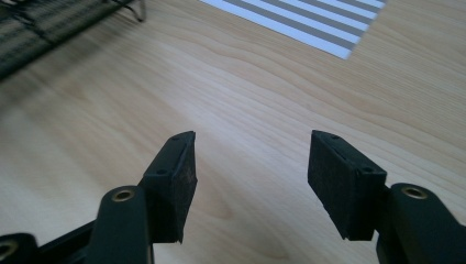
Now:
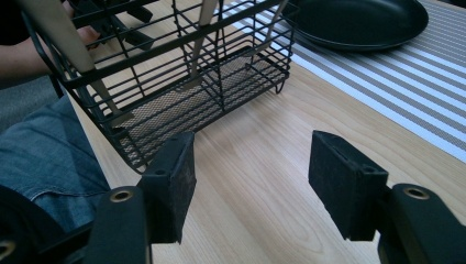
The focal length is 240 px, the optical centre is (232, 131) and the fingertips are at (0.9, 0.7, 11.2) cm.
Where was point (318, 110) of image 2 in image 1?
[189, 32]
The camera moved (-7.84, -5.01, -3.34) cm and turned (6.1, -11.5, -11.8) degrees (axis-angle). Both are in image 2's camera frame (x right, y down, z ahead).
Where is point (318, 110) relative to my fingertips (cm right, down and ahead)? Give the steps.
In image 1: (189, 32)
Lens distortion: small
Without the rotation = (189, 32) rotated by (-6.1, 11.5, 11.8) degrees = (256, 60)
Disparity in x = 256 - 318 = -62 px
Pixels from centre = 256 - 232 = 24 px
Depth = (focal length × move right - pixels from centre × move ahead) / disparity = (240 × (-7.84) - 24 × (-3.34)) / (-62) = (-1881.6 - (-80.16)) / (-62) = -1801.44 / (-62) = 29.1 cm
Right of the camera = (x - centre x) × depth / focal length = (318 - 232) × 29.1 / 240 = 10.4 cm
Down from the camera = (y - centre y) × depth / focal length = (110 - 131) × 29.1 / 240 = -2.5 cm
Offset = (right, down, depth) - fingertips = (10.4, -2.5, 29.1) - (0.9, 0.7, 11.2) = (9.5, -3.2, 17.9) cm
Between the fingers? no
